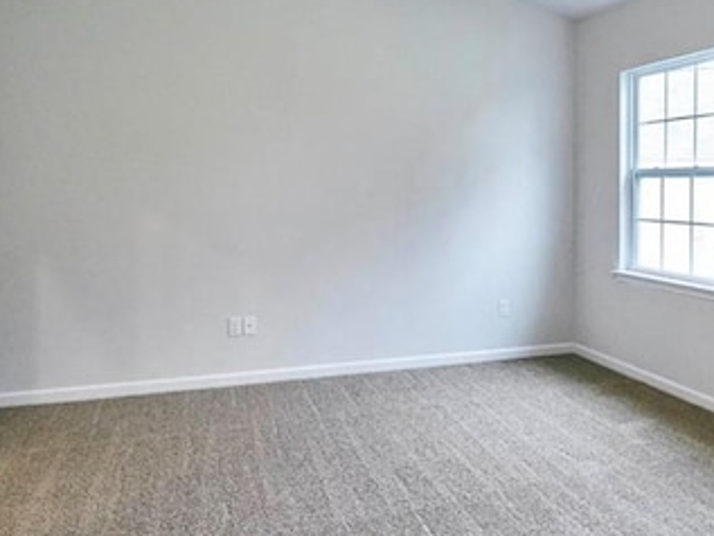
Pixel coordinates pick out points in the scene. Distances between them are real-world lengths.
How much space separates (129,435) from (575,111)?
372 cm

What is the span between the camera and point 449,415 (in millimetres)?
3814

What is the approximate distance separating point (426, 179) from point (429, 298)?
32.9 inches

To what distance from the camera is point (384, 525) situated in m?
2.60

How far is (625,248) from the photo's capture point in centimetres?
456

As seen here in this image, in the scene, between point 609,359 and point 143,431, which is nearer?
point 143,431

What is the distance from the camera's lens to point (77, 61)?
3.98 m

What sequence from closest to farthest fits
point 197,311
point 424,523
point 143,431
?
point 424,523 → point 143,431 → point 197,311

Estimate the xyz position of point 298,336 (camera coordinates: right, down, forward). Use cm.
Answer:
(-38, 45, 451)

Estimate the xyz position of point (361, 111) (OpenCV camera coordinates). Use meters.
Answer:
(0.03, -1.06, 4.50)

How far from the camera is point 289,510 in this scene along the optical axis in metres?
2.75

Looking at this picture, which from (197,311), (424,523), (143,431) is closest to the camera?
(424,523)

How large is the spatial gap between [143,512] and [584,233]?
11.7 feet

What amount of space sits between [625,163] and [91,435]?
3.67 meters

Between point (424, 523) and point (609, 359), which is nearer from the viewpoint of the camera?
point (424, 523)

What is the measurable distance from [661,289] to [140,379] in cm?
328

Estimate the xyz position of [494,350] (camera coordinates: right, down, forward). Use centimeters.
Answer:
(100, 59, 493)

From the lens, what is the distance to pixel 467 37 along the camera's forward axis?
4671 mm

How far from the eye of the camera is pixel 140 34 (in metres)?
4.07

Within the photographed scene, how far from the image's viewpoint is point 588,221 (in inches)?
192

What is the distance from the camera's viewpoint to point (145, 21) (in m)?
4.07

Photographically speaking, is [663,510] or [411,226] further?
[411,226]

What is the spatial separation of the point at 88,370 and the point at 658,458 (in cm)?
320
